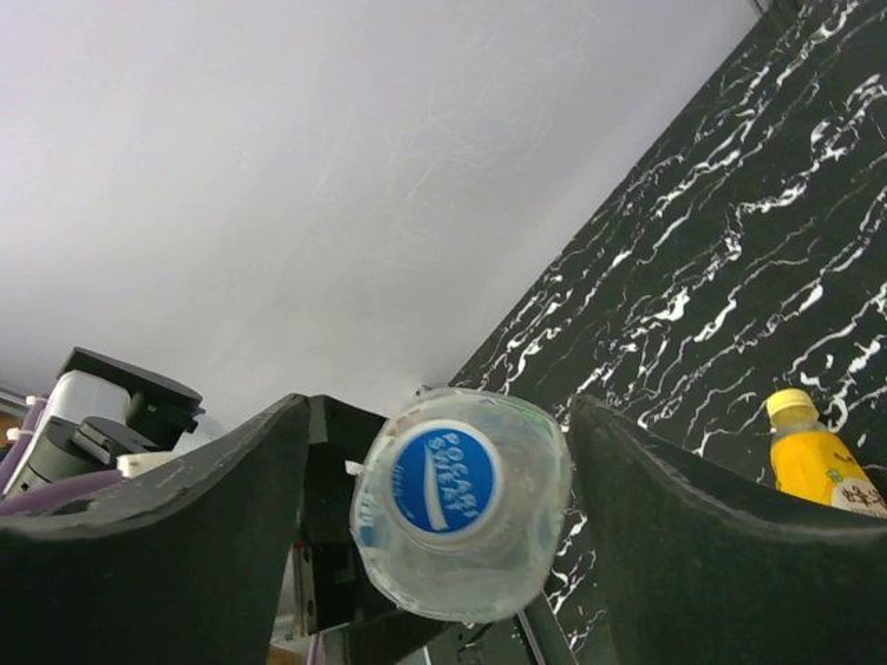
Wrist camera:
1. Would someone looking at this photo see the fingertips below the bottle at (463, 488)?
No.
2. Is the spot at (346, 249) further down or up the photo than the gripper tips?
The spot at (346, 249) is further up in the photo.
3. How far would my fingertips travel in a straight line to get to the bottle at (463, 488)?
28 millimetres in a straight line.
